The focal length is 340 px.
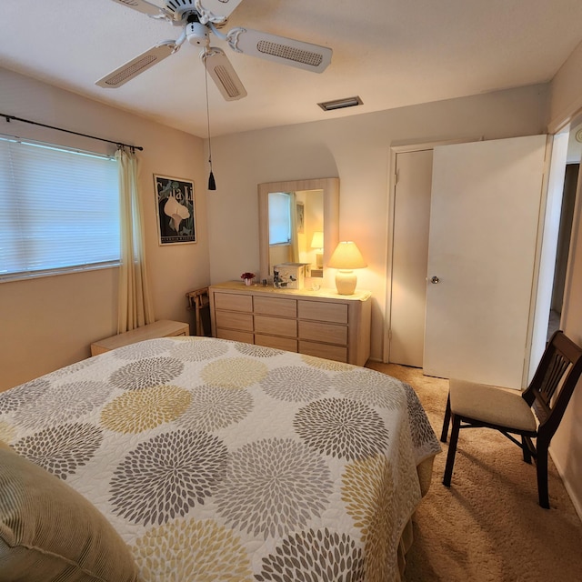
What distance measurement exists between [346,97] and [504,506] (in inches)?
114

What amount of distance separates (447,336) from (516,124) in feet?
5.76

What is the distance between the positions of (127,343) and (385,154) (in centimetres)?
278

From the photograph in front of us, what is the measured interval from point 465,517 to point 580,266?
4.66 feet

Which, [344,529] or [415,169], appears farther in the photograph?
[415,169]

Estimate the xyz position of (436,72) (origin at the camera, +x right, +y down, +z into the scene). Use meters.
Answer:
(0.99, -1.49, 2.31)

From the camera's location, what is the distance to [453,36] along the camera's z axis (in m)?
1.88

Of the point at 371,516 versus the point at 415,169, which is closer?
the point at 371,516

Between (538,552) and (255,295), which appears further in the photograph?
(255,295)

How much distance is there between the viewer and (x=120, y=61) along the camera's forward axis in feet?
6.94

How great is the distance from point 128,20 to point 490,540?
9.87 ft

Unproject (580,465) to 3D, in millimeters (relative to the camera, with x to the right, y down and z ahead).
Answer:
(1427, 858, 1669)

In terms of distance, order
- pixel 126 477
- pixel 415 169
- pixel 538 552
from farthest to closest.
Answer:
pixel 415 169 > pixel 538 552 > pixel 126 477

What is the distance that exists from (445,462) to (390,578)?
1.22m

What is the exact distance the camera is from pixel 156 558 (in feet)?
2.51

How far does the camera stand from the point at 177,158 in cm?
354

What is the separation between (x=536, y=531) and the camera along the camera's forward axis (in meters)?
1.54

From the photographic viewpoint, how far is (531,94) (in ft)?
8.36

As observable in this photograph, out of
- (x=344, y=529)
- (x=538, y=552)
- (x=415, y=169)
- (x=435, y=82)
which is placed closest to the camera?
(x=344, y=529)

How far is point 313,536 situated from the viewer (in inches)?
31.8

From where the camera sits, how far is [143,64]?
1690 millimetres

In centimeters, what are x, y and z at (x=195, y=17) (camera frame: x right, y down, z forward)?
(-43, -122, 152)

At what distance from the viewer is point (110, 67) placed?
2184 mm
